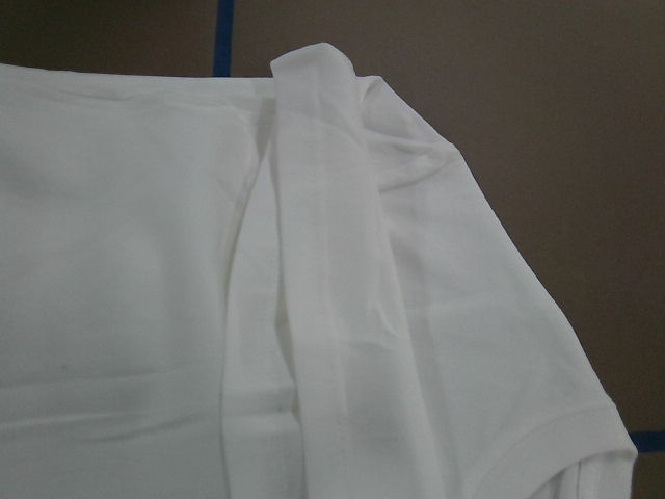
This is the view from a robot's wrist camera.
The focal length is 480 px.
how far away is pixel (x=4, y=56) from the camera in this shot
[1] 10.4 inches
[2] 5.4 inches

1

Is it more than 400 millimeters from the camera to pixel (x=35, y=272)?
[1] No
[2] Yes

1

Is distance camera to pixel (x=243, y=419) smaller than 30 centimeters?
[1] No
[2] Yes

2

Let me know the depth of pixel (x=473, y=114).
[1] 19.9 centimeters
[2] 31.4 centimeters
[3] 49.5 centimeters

2

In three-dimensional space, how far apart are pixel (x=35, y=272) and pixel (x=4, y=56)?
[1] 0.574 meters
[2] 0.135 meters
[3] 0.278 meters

2

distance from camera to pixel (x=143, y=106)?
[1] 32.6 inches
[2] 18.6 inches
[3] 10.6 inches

3

